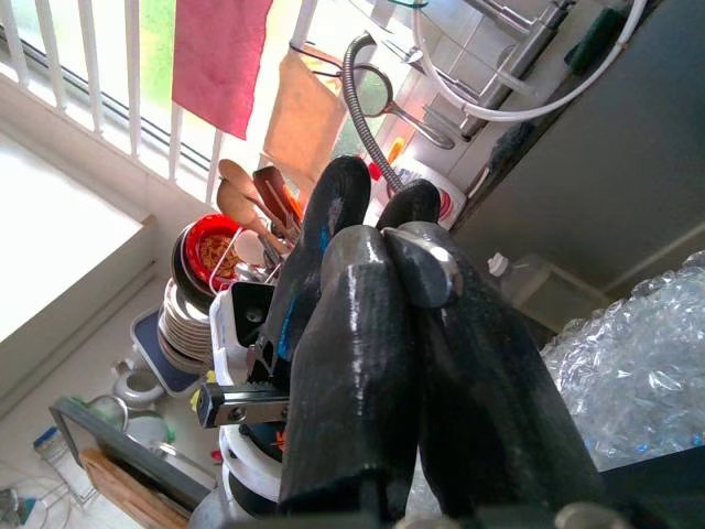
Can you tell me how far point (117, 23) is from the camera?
2.740 ft

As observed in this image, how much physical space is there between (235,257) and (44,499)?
77.3 centimetres

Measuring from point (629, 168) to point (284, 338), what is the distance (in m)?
0.48

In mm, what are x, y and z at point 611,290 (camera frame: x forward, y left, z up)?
(579, -348, -46)

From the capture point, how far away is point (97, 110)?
968mm

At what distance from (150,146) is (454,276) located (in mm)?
1082

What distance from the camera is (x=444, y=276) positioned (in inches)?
2.57

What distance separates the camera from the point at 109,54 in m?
0.90

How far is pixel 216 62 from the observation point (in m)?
0.73

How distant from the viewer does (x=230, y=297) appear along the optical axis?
0.745 feet

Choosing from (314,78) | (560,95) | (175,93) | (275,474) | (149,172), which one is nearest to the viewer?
(275,474)

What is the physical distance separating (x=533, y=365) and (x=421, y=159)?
639mm

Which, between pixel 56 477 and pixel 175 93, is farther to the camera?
pixel 56 477

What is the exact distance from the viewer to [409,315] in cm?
6.7

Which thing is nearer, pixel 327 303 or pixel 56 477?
pixel 327 303

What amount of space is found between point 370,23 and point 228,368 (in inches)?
19.21

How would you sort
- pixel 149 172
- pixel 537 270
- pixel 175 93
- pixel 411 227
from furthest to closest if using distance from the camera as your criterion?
pixel 149 172, pixel 175 93, pixel 537 270, pixel 411 227

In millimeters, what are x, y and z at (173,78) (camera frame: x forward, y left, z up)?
(779, 312, 313)

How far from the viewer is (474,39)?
54.2 centimetres

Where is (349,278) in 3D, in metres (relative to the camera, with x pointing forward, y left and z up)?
(0.067, 0.000, -0.003)

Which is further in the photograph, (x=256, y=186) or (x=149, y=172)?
(x=149, y=172)

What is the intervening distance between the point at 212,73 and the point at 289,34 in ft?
0.50

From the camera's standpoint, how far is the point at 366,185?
0.484ft
